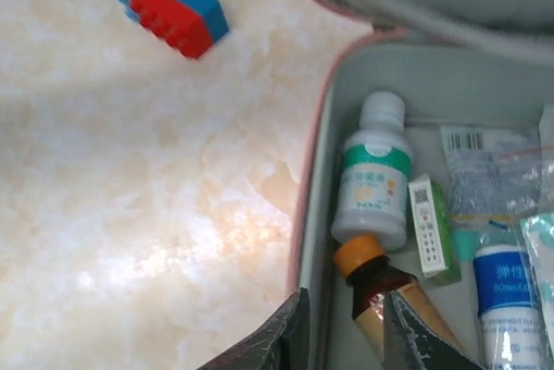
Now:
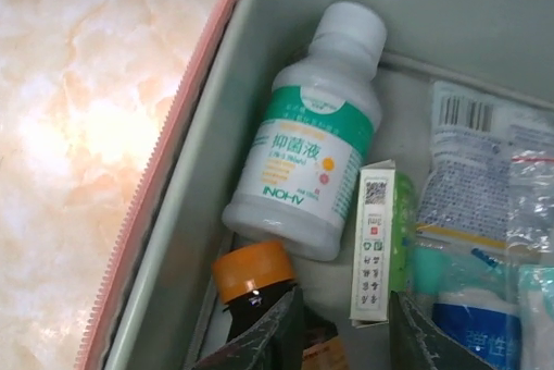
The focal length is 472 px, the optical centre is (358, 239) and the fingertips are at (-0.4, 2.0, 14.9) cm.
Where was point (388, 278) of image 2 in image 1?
[440, 243]
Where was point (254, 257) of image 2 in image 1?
[358, 245]
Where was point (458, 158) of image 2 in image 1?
[466, 168]
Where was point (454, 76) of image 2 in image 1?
[452, 121]
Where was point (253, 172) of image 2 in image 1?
[348, 197]
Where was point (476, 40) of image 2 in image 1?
[459, 95]
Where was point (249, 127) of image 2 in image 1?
[334, 175]
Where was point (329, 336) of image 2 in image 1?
[413, 283]
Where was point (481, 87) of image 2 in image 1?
[471, 124]
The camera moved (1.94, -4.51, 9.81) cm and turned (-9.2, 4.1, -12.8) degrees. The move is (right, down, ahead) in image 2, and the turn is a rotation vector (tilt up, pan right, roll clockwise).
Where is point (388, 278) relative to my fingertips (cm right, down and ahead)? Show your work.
Match in image 1: (440, 243)
Lens distortion: small
Corrected for the turn = (440, 243) rotated by (9.2, -4.1, 12.8) degrees = (412, 182)
Shift in y = 182 - 278 = -96 px
Pixels from centre = 182 - 239 = -57 px
Depth = (focal length * move down - pixels from centre * move ahead) / shift = (472 * (-4.51) - (-57) * 9.81) / (-96) = (-2128.72 - (-559.17)) / (-96) = -1569.55 / (-96) = 16.3 cm
Right of the camera = (x - centre x) * depth / focal length = (388 - 358) * 16.3 / 472 = 1.0 cm
Down from the camera = (y - centre y) * depth / focal length = (278 - 239) * 16.3 / 472 = 1.3 cm
Offset = (right, down, depth) - fingertips = (1.0, 1.3, 16.3) - (-0.4, 2.0, 14.9) = (1.4, -0.7, 1.4) cm
Between the fingers? no
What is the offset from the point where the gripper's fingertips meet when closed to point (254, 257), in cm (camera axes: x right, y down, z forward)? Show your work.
Match in image 1: (358, 245)
Lens distortion: small
Corrected for the turn = (358, 245) rotated by (9.2, -4.1, 12.8) degrees = (331, 165)
Shift in y = 165 - 257 = -92 px
Pixels from centre = 165 - 239 = -74 px
Depth = (focal length * move down - pixels from centre * move ahead) / shift = (472 * (-4.51) - (-74) * 9.81) / (-92) = (-2128.72 - (-725.94)) / (-92) = -1402.78 / (-92) = 15.2 cm
Right of the camera = (x - centre x) * depth / focal length = (254 - 358) * 15.2 / 472 = -3.3 cm
Down from the camera = (y - centre y) * depth / focal length = (257 - 239) * 15.2 / 472 = 0.6 cm
Offset = (right, down, depth) - fingertips = (-3.3, 0.6, 15.2) - (-0.4, 2.0, 14.9) = (-2.9, -1.4, 0.3) cm
Between the fingers? maybe
